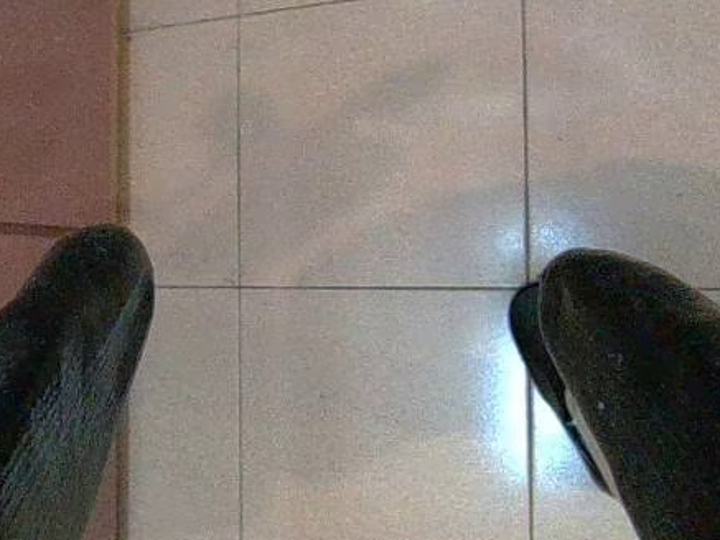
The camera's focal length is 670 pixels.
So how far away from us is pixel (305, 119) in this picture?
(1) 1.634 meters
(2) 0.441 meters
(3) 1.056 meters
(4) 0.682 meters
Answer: (4) 0.682 meters
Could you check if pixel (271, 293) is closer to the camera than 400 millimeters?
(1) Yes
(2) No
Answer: (2) No
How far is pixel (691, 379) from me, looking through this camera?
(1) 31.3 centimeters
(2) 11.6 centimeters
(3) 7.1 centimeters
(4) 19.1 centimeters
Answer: (3) 7.1 centimeters
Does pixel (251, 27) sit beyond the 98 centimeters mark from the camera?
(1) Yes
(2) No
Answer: (2) No
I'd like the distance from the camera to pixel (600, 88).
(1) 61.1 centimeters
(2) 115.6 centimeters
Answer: (1) 61.1 centimeters
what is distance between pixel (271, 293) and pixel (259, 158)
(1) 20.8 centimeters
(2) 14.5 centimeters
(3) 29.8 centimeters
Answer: (2) 14.5 centimeters
